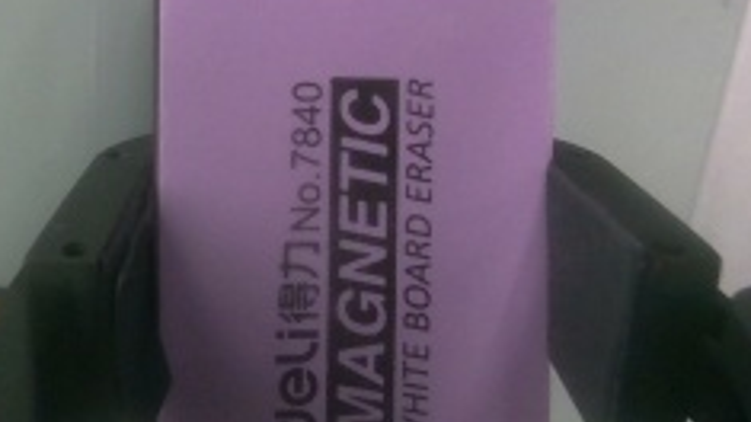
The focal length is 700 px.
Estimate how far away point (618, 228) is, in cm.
7.4
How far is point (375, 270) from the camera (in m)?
0.086
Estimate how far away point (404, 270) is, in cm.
8.6
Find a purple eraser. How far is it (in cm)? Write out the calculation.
Location: (356, 91)
Endpoints: (161, 174), (541, 174)
Span in the image = 541 - 161 = 380 px
Physical span ≈ 4.8 cm
Depth = focal length * physical span / span in the image = 700 * 4.8 / 380 = 8.8 cm
